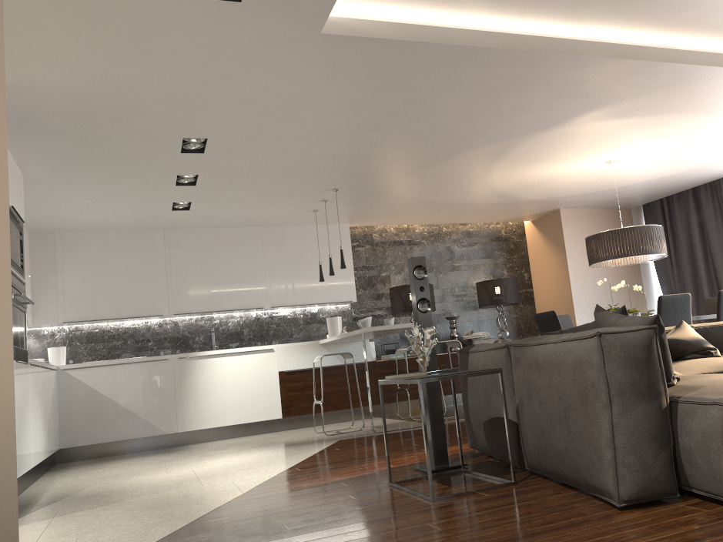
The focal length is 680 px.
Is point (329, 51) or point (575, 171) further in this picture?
point (575, 171)

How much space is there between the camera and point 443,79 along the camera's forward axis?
4.56m

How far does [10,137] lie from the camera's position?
4994 mm

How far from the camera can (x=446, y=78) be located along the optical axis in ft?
14.9

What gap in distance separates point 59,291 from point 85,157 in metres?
2.81

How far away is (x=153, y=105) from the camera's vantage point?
4632 millimetres

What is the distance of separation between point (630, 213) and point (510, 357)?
702 cm

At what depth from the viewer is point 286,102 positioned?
15.5ft

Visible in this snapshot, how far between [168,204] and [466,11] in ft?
13.7

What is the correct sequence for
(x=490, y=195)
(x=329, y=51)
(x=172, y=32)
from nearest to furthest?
(x=172, y=32) < (x=329, y=51) < (x=490, y=195)

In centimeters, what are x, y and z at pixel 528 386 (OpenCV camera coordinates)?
(81, 56, 323)

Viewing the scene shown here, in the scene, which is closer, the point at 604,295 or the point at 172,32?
the point at 172,32

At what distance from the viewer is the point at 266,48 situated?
3.93 m

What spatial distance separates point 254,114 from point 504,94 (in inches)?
71.7

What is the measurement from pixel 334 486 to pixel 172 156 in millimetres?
3144

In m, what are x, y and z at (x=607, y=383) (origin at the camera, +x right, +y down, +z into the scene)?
(0.94, 0.43, 2.54)

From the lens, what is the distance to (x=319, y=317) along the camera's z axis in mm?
8971

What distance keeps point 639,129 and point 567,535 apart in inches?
185

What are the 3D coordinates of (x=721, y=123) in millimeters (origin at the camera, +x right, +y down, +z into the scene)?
(3356, -1376, 6028)

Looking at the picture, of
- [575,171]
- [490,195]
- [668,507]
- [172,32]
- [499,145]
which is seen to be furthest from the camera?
[490,195]

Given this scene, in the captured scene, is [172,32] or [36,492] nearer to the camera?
[172,32]

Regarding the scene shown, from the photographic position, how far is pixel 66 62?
12.9ft

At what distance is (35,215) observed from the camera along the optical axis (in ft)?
23.4
